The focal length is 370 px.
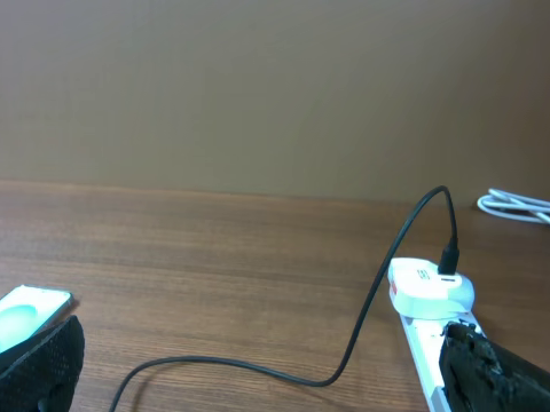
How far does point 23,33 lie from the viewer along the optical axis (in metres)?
0.551

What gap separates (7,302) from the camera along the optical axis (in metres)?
0.359

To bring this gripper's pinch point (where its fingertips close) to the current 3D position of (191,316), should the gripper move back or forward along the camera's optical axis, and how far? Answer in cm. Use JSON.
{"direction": "forward", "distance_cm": 27.1}

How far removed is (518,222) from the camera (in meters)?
0.590

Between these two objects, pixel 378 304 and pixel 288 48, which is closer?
pixel 378 304

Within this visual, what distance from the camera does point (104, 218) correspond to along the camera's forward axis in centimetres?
54.6

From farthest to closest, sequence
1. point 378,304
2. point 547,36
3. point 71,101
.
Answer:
point 71,101, point 547,36, point 378,304

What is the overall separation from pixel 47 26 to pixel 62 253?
1.151ft

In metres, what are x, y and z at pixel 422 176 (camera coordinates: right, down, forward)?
(0.243, -0.048, 0.620)

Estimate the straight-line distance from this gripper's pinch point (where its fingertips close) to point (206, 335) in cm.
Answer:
27.1

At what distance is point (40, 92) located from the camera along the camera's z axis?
590 mm

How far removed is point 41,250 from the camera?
0.459m

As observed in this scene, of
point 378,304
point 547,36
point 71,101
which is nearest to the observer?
point 378,304

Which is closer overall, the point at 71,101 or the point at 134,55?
the point at 134,55

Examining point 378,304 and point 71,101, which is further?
point 71,101

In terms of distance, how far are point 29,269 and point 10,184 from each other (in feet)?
1.015

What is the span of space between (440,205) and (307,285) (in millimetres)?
336

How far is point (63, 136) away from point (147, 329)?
434 millimetres

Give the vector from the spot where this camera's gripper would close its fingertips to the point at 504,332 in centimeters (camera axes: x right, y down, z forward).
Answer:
(22.7, 8.9, 27.2)

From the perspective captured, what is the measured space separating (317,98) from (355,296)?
0.313 metres

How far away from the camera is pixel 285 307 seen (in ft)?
1.264

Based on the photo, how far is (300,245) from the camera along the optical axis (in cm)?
49.9

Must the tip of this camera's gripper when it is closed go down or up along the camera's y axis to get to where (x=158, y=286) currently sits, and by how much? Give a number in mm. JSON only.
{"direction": "down", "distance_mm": 55}

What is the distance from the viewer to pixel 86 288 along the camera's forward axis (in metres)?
0.396

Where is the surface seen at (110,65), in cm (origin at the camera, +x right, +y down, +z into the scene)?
(-25.5, -21.8, 56.6)

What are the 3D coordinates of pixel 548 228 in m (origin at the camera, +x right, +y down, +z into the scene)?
(0.419, 0.034, 0.578)

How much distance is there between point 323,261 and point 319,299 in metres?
0.076
